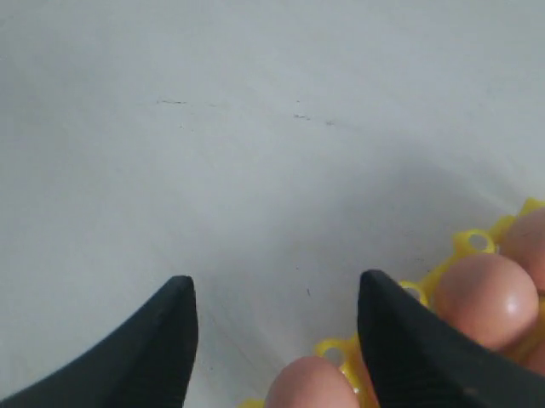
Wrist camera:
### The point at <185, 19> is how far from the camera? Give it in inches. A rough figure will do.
Looks like 18 in.

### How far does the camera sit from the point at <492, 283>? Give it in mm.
About 186 mm from the camera.

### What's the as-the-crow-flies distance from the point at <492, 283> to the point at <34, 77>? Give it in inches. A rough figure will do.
About 17 in apart.

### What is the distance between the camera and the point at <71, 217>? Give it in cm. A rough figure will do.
Looks like 33 cm.

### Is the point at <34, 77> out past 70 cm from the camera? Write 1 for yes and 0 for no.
0

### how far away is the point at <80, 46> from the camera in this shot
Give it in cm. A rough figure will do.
I'd say 45 cm.

